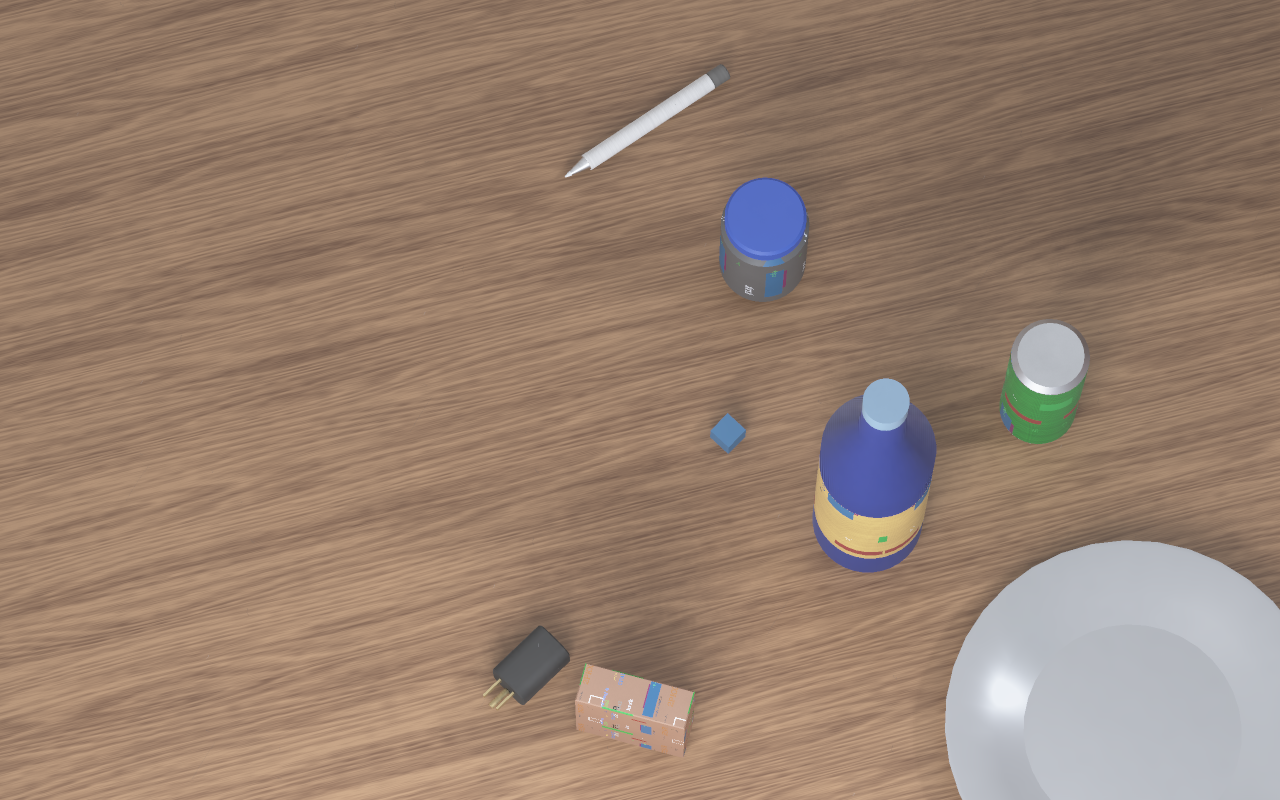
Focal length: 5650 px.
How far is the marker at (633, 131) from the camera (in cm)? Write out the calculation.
Real size: about 13.7 cm
Edge pixels: (565, 176), (727, 70)
Apparent size = sqrt((727 - 565)^2 + (176 - 70)^2) = 194 px
Depth = focal length * real size / apparent size = 5650 * 13.7 / 194 = 399.0 cm
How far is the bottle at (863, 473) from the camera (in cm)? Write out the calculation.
Real size: about 7.4 cm
Edge pixels: (818, 467), (930, 483)
Apparent size = sqrt((930 - 818)^2 + (483 - 467)^2) = 113 px
Depth = focal length * real size / apparent size = 5650 * 7.4 / 113 = 370.0 cm
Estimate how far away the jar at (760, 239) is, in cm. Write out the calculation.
Real size: about 6.0 cm
Edge pixels: (720, 237), (807, 242)
Apparent size = sqrt((807 - 720)^2 + (242 - 237)^2) = 87 px
Depth = focal length * real size / apparent size = 5650 * 6.0 / 87 = 389.7 cm
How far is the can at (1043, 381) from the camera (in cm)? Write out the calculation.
Real size: about 5.2 cm
Edge pixels: (1006, 372), (1081, 391)
Apparent size = sqrt((1081 - 1006)^2 + (391 - 372)^2) = 77 px
Depth = focal length * real size / apparent size = 5650 * 5.2 / 77 = 381.6 cm
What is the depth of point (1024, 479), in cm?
390.5
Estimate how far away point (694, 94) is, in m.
3.969
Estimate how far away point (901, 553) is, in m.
3.864
